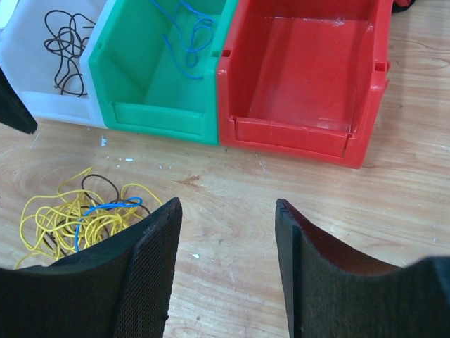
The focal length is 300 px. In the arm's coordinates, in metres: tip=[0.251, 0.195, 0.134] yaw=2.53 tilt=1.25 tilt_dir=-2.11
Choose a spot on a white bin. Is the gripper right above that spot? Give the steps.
White bin: at (29, 65)
Spot straight below the gripper: (264, 240)
Offset right in the picture ≈ -0.245 m
Offset up in the picture ≈ 0.185 m
Picture right, in the arm's axes = (cos(yaw), sin(yaw)) = (cos(2.53), sin(2.53)) = (-0.819, 0.574)
Picture up, in the arm's axes = (-sin(yaw), cos(yaw)) = (-0.574, -0.819)
Move = offset right · picture right + offset up · picture up = -0.245 · (-0.819, 0.574) + 0.185 · (-0.574, -0.819) = (0.094, -0.292) m
Target = tip + move = (0.251, 0.195) + (0.094, -0.292) = (0.345, -0.097) m
Length of the move = √(0.094² + (-0.292)²) = 0.307 m
Lined up (within 0.02 m)? 0.307 ≥ 0.02, so no
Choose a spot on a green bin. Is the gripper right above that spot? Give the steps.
Green bin: at (131, 98)
Spot straight below the gripper: (264, 240)
Offset right in the picture ≈ -0.131 m
Offset up in the picture ≈ 0.143 m
Picture right, in the arm's axes = (cos(yaw), sin(yaw)) = (cos(2.53), sin(2.53)) = (-0.819, 0.574)
Picture up, in the arm's axes = (-sin(yaw), cos(yaw)) = (-0.574, -0.819)
Move = offset right · picture right + offset up · picture up = -0.131 · (-0.819, 0.574) + 0.143 · (-0.574, -0.819) = (0.025, -0.192) m
Target = tip + move = (0.251, 0.195) + (0.025, -0.192) = (0.276, 0.003) m
Length of the move = √(0.025² + (-0.192)²) = 0.194 m
Lined up (within 0.02 m)? 0.194 ≥ 0.02, so no
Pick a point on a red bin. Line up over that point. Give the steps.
Red bin: at (302, 70)
Spot straight below the gripper: (264, 240)
Offset right in the picture ≈ 0.044 m
Offset up in the picture ≈ 0.167 m
Picture right, in the arm's axes = (cos(yaw), sin(yaw)) = (cos(2.53), sin(2.53)) = (-0.819, 0.574)
Picture up, in the arm's axes = (-sin(yaw), cos(yaw)) = (-0.574, -0.819)
Move = offset right · picture right + offset up · picture up = 0.044 · (-0.819, 0.574) + 0.167 · (-0.574, -0.819) = (-0.132, -0.112) m
Target = tip + move = (0.251, 0.195) + (-0.132, -0.112) = (0.119, 0.083) m
Length of the move = √((-0.132)² + (-0.112)²) = 0.173 m
Already lined up (within 0.02 m)? 0.173 ≥ 0.02, so no
